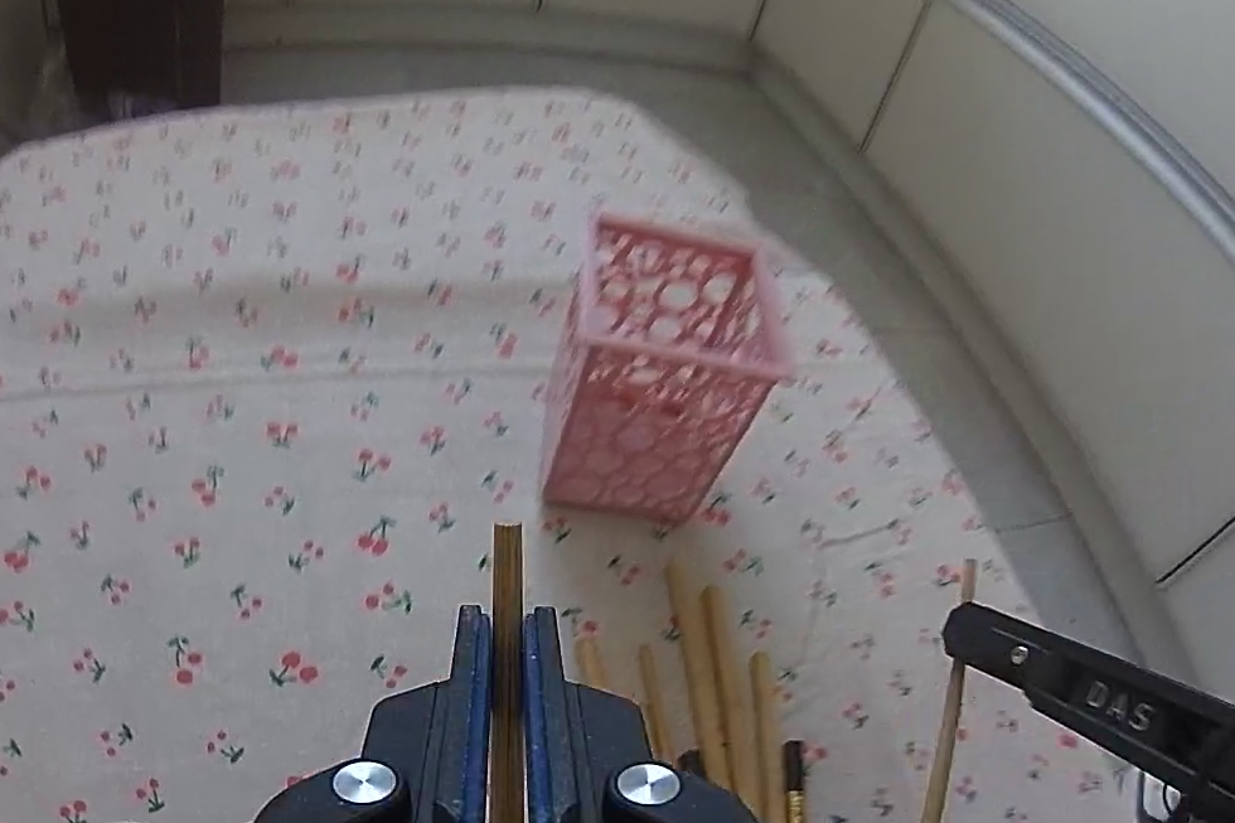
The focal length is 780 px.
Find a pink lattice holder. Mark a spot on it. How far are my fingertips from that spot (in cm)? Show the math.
Where the fingertips would meet: at (509, 645), depth ≈ 13.1 cm
Pink lattice holder: at (669, 362), depth ≈ 25.9 cm
Ahead = object depth − fingertip depth = 25.9 − 13.1 = 12.8 cm
Right of the fingertips ≈ 5.4 cm
Down from the fingertips ≈ -6.2 cm
Total distance = √(ahead² + right² + down²) = √(12.8² + 5.4² + (-6.2)²) = 15.2 cm
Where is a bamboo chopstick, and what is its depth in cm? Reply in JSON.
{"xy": [703, 702], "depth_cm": 27.9}
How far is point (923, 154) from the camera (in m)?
0.887
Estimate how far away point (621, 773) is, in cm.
7.6
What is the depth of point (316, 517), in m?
0.308
